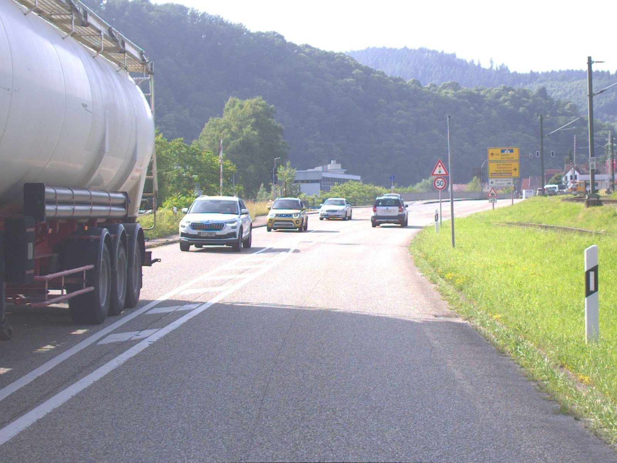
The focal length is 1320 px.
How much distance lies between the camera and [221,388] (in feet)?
34.8

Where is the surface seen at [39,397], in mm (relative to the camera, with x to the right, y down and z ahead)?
(-2038, 1249, 10014)

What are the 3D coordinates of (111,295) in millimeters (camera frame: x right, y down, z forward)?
(-2518, 816, 16911)

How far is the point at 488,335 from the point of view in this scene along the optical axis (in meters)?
15.0

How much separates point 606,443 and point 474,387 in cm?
238

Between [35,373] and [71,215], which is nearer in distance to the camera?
[35,373]

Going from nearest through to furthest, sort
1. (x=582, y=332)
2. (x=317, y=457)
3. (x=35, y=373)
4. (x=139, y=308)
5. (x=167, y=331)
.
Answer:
(x=317, y=457), (x=35, y=373), (x=582, y=332), (x=167, y=331), (x=139, y=308)

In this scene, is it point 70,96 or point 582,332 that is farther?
point 70,96

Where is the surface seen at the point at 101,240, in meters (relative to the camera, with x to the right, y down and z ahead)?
(-2.66, 0.12, 17.00)

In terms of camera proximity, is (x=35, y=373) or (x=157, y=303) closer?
(x=35, y=373)

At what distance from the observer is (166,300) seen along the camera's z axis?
19.6 m

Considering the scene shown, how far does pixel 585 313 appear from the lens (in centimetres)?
1509

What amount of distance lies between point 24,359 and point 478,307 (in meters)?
7.57

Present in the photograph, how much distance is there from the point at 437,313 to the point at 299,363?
19.2 feet

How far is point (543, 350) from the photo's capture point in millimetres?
12391

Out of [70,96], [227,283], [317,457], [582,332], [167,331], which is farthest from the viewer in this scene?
[227,283]

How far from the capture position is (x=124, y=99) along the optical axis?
1714cm

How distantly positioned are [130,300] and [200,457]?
10.6m

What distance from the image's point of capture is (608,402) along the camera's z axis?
9.38 m

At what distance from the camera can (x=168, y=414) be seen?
9333mm

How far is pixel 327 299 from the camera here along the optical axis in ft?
65.8

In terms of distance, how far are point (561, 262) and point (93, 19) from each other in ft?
40.2

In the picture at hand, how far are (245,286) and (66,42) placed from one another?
9.15m
